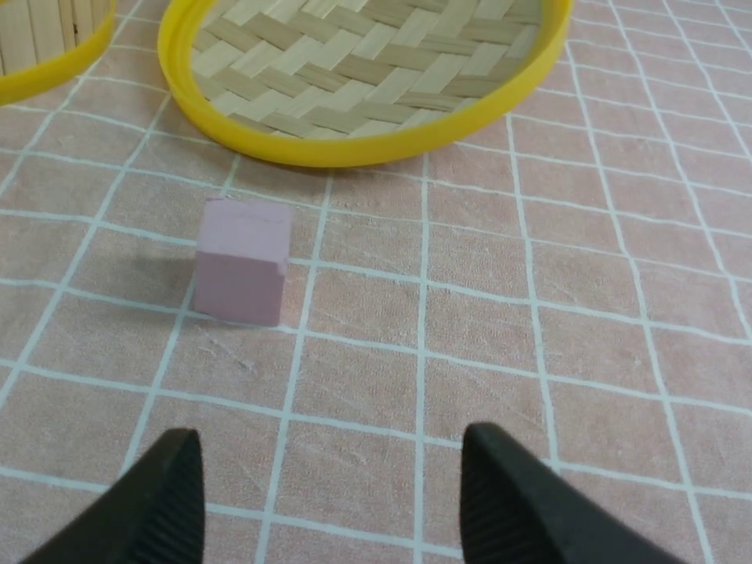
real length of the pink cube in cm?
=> 4.8
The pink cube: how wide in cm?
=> 3.4
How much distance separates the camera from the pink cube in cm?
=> 26.5
